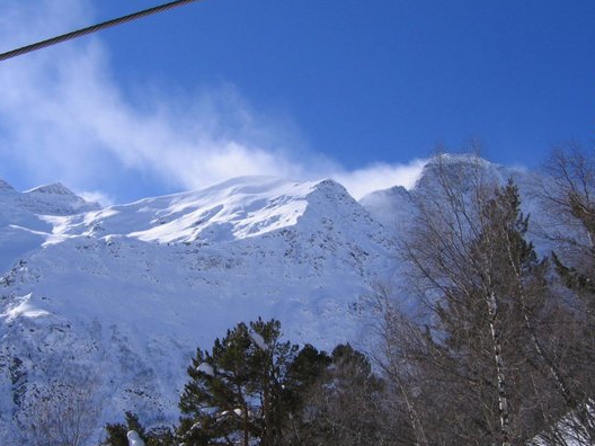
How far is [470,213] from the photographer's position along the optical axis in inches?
372

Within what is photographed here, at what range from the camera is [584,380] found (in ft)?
19.8

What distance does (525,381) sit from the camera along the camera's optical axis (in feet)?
25.2

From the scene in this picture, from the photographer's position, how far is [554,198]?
8659mm

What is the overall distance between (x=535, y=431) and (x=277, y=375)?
37.5 feet

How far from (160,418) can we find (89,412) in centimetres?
6038

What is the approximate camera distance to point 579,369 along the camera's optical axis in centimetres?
640

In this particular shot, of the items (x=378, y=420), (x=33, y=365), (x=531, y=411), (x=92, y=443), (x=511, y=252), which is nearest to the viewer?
(x=531, y=411)

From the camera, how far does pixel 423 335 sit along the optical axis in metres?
9.22

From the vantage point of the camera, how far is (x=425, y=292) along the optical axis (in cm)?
935

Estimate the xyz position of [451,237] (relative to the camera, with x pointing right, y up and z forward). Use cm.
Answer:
(253, -23, 909)

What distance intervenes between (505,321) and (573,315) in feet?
4.19

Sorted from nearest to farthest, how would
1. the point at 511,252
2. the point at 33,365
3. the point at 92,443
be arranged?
the point at 511,252 < the point at 92,443 < the point at 33,365

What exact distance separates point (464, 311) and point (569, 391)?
8.29 ft

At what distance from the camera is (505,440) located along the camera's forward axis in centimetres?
634

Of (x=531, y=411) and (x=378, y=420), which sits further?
(x=378, y=420)

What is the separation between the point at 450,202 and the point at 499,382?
323 cm

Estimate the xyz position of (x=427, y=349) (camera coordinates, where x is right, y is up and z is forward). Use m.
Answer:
(2.11, -2.06, 9.01)

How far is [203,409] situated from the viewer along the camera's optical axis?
1769 cm

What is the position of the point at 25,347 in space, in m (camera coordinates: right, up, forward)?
(-39.98, -18.29, 76.98)

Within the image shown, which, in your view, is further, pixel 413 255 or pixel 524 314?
pixel 413 255

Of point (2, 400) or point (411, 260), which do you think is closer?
point (411, 260)

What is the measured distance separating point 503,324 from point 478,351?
52cm
